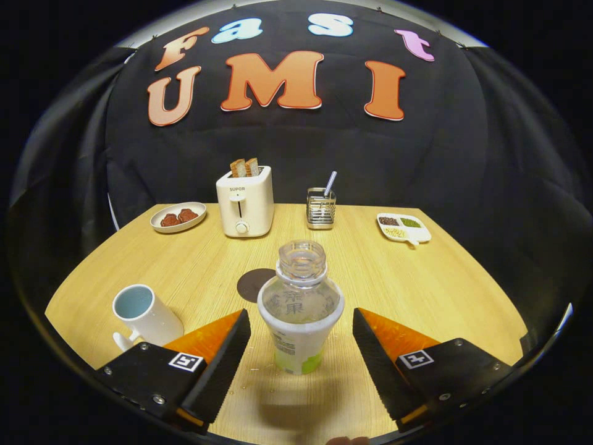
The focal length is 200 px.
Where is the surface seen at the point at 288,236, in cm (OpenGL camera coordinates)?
(-2.1, -4.0, -50.4)

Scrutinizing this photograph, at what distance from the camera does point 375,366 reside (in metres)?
0.08

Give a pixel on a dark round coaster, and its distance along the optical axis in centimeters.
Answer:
[254,282], 34.1 centimeters

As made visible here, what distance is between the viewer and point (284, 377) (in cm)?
17.4

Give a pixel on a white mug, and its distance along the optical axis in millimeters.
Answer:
(146, 315), 163 millimeters

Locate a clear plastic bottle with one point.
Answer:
[300, 309]

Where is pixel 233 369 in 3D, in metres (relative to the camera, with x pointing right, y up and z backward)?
(-0.038, -0.098, -0.083)

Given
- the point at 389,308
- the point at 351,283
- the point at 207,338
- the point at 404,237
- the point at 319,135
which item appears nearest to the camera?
the point at 207,338

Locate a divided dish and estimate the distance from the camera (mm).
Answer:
(403, 227), 513 mm

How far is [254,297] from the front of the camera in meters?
0.31

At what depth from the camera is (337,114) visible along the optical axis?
560mm

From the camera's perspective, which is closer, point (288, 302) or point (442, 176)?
point (288, 302)

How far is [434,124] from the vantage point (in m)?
0.53

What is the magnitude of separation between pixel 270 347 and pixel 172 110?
926 millimetres

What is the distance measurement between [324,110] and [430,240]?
1.830 ft

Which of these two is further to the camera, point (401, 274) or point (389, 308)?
point (401, 274)

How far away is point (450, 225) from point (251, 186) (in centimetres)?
82.7

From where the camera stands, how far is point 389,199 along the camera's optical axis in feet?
2.27

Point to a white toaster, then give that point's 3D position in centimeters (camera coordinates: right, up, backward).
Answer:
(244, 200), at (-11.2, 5.5, -43.0)

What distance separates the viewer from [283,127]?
0.60 m

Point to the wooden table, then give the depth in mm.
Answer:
(432, 290), 307 mm

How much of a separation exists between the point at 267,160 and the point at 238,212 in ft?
1.01

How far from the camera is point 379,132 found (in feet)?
1.89
